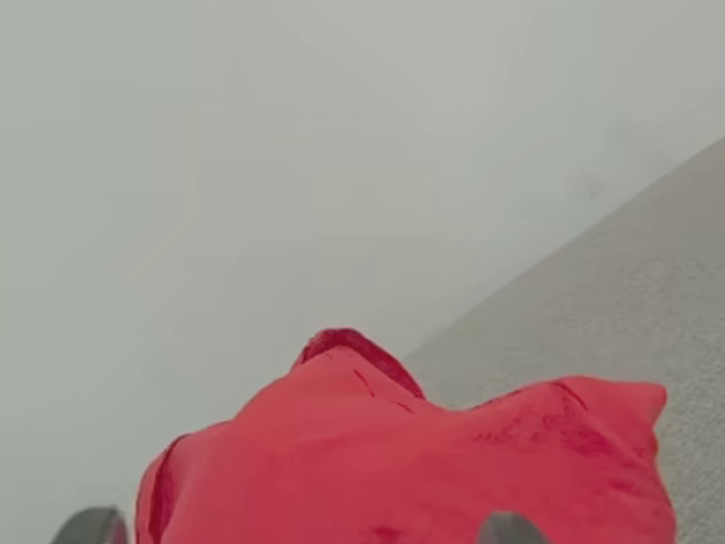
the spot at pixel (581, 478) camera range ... 20 cm.
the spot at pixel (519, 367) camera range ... 43 cm.
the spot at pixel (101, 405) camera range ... 65 cm.
